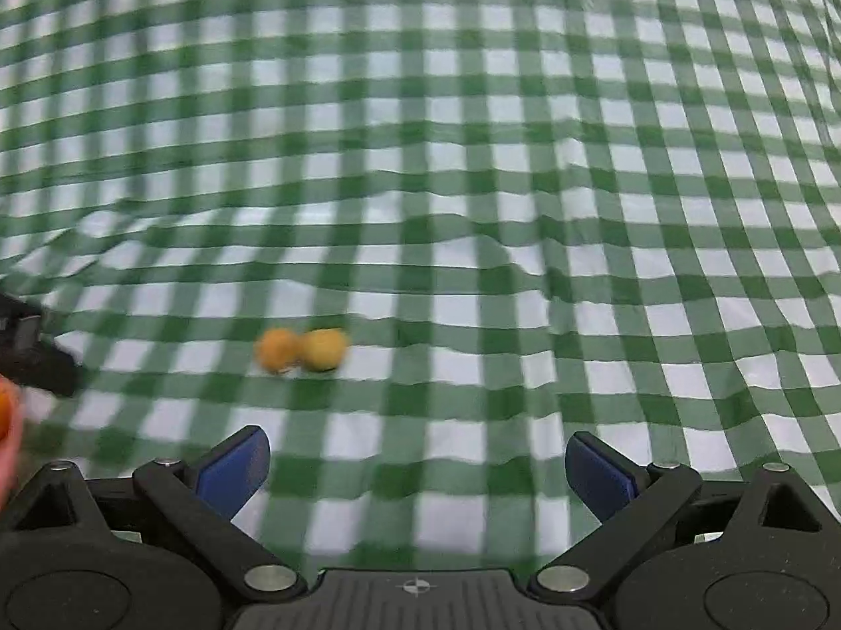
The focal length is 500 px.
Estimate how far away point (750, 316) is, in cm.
32.4
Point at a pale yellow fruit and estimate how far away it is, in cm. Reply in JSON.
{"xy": [325, 344], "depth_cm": 30.6}
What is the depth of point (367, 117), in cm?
46.5
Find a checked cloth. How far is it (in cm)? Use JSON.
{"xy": [606, 153], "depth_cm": 43.0}
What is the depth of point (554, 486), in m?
0.232
